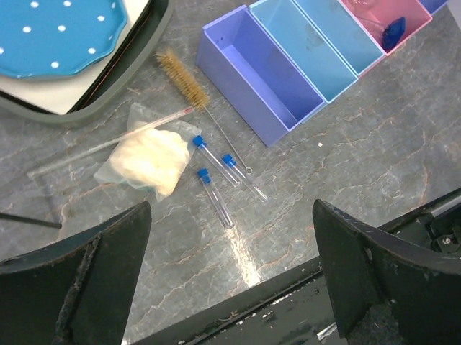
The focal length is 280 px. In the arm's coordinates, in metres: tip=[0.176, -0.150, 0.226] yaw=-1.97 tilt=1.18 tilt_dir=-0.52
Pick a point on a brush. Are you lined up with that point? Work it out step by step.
Brush: at (186, 83)
Going straight down, the gripper lands at: (185, 236)
Gap right in the image ≈ -0.012 m
Gap up in the image ≈ 0.202 m
Image right, in the arm's axes = (cos(yaw), sin(yaw)) = (cos(-1.97), sin(-1.97)) = (-0.389, -0.921)
Image up, in the arm's axes = (-sin(yaw), cos(yaw)) = (0.921, -0.389)
Move = gap right · image right + gap up · image up = -0.012 · (-0.389, -0.921) + 0.202 · (0.921, -0.389) = (0.191, -0.068) m
New position = tip + move = (0.176, -0.150) + (0.191, -0.068) = (0.367, -0.218) m
Length of the move = √(0.191² + (-0.068)²) = 0.203 m
Lined up (within 0.02 m)? 0.203 ≥ 0.02, so no
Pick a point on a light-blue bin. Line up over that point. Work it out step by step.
Light-blue bin: at (281, 17)
Going straight down, the gripper lands at: (185, 236)
Gap right in the image ≈ 0.124 m
Gap up in the image ≈ 0.324 m
Image right, in the arm's axes = (cos(yaw), sin(yaw)) = (cos(-1.97), sin(-1.97)) = (-0.389, -0.921)
Image up, in the arm's axes = (-sin(yaw), cos(yaw)) = (0.921, -0.389)
Move = gap right · image right + gap up · image up = 0.124 · (-0.389, -0.921) + 0.324 · (0.921, -0.389) = (0.250, -0.240) m
New position = tip + move = (0.176, -0.150) + (0.250, -0.240) = (0.426, -0.390) m
Length of the move = √(0.250² + (-0.240)²) = 0.347 m
Lined up before the move (within 0.02 m)? 0.347 ≥ 0.02, so no
